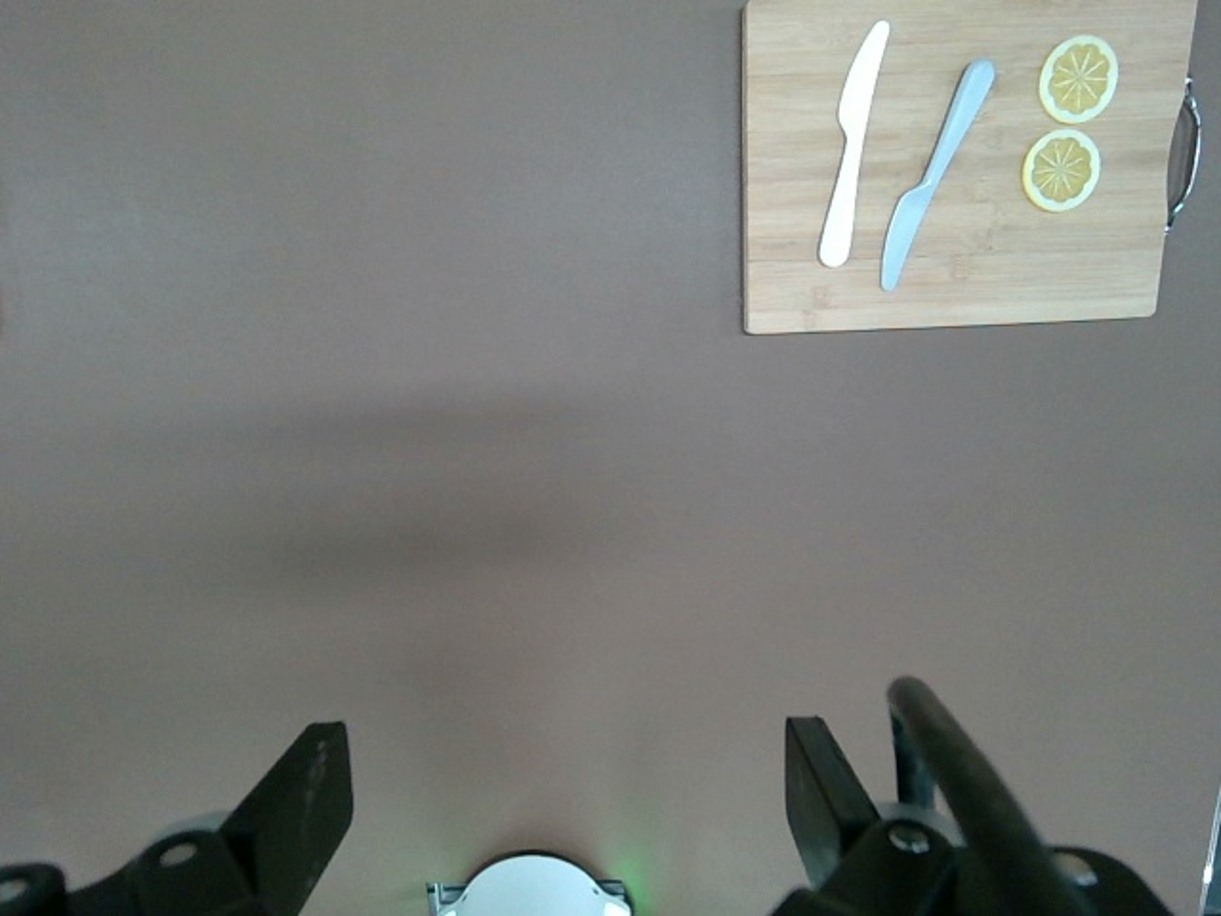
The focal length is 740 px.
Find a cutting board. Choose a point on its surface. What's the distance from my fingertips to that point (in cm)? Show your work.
Where the fingertips would meet: at (566, 729), depth ≈ 16.4 cm
Cutting board: at (952, 172), depth ≈ 55.0 cm
Ahead = object depth − fingertip depth = 55.0 − 16.4 = 38.6 cm
Right of the fingertips ≈ 26.5 cm
Down from the fingertips ≈ -27.6 cm
Distance = √(ahead² + right² + down²) = √(38.6² + 26.5² + (-27.6)²) = 54.4 cm
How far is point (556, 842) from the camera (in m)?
0.688
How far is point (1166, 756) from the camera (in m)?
0.682
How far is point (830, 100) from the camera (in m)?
0.536
